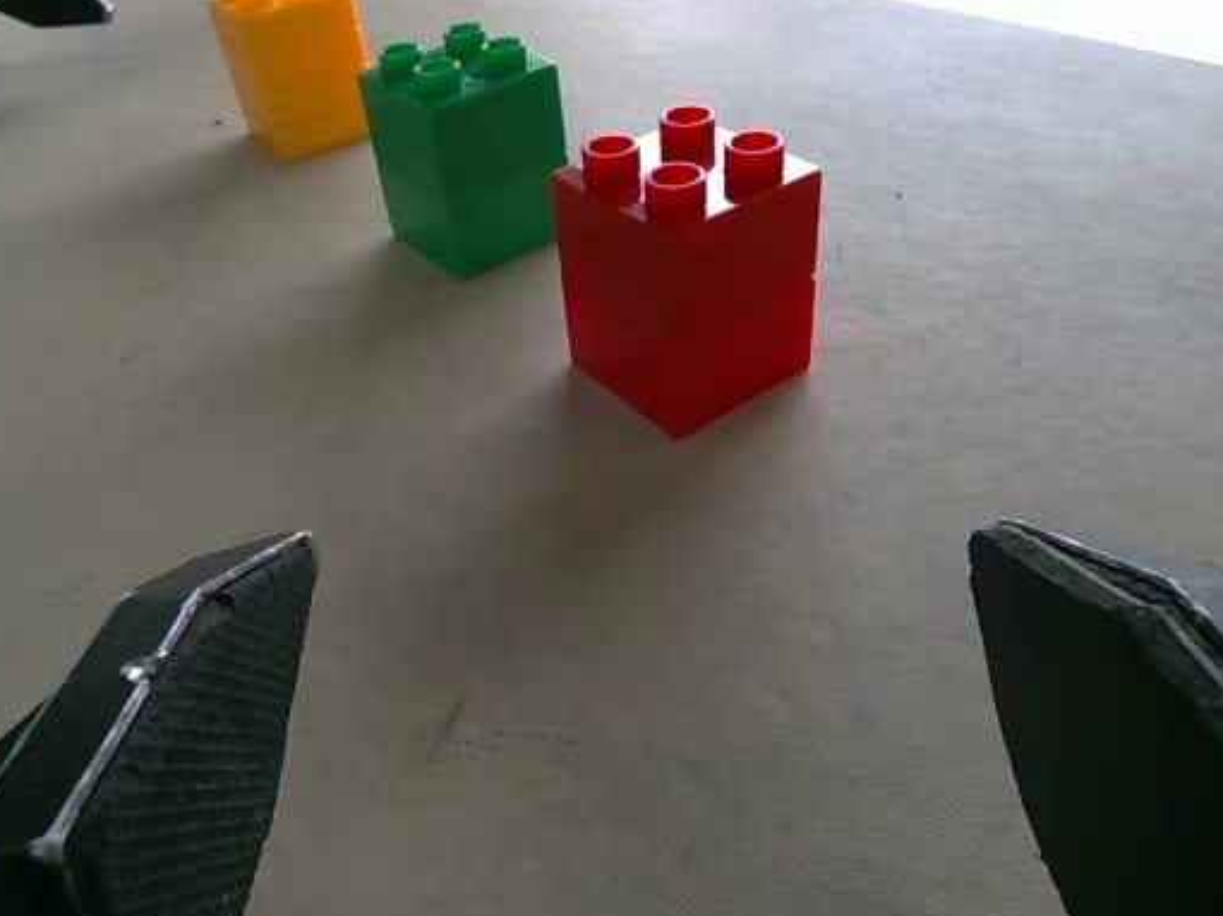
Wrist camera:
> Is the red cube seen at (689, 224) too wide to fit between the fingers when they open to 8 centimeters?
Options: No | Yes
No
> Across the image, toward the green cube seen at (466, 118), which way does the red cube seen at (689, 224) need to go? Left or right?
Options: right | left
left
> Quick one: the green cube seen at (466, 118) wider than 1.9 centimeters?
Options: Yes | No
Yes
